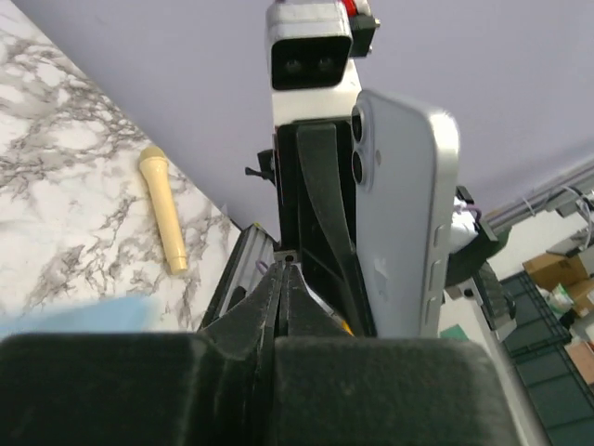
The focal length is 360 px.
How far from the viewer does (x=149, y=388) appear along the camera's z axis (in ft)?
0.102

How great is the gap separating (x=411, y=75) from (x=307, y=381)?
2.313 feet

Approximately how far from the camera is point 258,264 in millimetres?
797

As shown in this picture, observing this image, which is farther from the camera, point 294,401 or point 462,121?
point 462,121

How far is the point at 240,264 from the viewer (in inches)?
29.30

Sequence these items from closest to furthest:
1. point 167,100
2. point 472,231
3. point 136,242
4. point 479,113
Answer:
point 472,231
point 136,242
point 479,113
point 167,100

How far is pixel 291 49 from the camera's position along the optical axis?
18.2 cm

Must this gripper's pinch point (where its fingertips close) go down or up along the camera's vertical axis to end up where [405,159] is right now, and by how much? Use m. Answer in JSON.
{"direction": "up", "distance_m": 0.039}

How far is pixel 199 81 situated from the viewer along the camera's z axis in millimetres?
689

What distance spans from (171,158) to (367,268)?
707 millimetres

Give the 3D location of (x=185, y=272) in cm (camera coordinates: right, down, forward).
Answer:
(-19.2, 7.6, 61.1)

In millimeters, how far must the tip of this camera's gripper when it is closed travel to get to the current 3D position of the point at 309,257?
79

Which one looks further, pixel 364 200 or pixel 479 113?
pixel 479 113

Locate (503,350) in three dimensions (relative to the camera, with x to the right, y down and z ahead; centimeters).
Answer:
(132.6, 80.1, 234.0)

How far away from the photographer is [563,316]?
7.505 feet

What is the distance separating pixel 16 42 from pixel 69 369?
749 mm

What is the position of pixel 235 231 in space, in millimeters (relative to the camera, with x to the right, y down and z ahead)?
(-139, 9, 788)

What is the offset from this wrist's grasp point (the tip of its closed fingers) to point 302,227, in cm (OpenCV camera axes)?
(0.8, -1.9, 7.3)

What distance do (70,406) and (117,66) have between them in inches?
31.51

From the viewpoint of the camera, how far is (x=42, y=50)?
0.604 m

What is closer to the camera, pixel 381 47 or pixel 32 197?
pixel 32 197

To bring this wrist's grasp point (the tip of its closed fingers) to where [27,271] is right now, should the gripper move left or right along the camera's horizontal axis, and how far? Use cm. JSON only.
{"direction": "left", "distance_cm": 30.6}

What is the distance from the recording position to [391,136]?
113mm

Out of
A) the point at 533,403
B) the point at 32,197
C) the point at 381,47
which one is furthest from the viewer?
the point at 533,403

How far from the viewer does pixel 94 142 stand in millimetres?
593

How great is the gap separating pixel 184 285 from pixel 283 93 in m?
0.457

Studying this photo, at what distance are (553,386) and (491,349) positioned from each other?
0.387 meters
